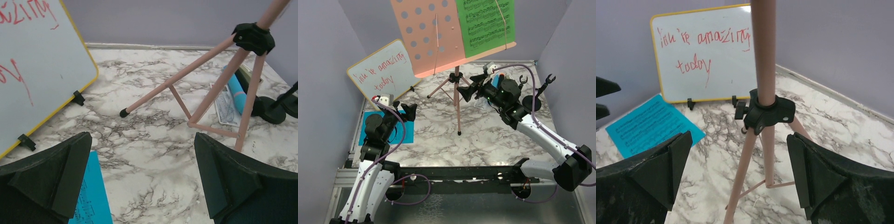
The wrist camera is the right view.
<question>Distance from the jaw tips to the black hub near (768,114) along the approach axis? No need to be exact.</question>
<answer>~48 mm</answer>
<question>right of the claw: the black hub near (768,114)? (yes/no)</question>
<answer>Yes</answer>
